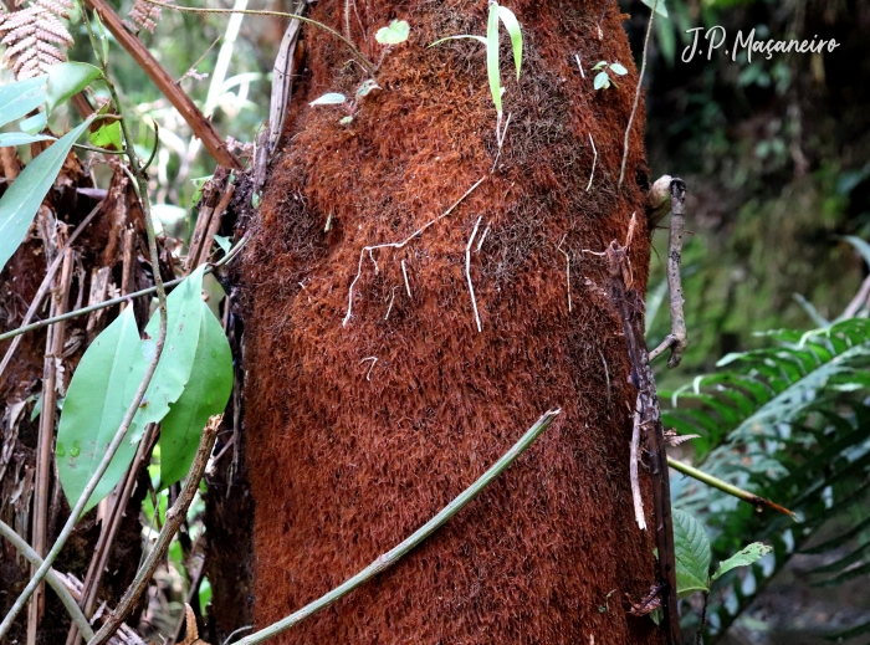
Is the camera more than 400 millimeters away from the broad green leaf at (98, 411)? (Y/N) Y.
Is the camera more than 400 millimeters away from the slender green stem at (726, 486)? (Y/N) Y.
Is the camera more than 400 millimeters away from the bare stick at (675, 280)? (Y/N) Y.
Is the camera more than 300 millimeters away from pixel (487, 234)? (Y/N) Y.
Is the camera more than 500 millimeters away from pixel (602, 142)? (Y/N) Y.
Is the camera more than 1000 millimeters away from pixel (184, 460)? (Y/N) N.
